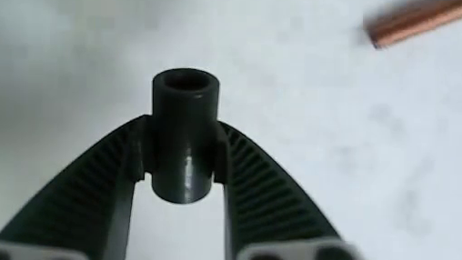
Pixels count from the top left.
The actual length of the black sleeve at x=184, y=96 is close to 41 millimeters.
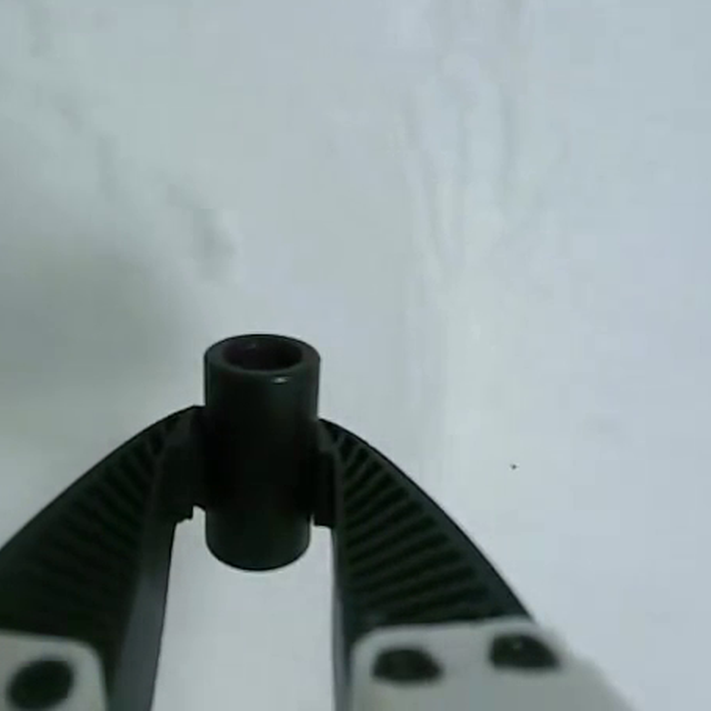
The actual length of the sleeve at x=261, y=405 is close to 42 millimeters.
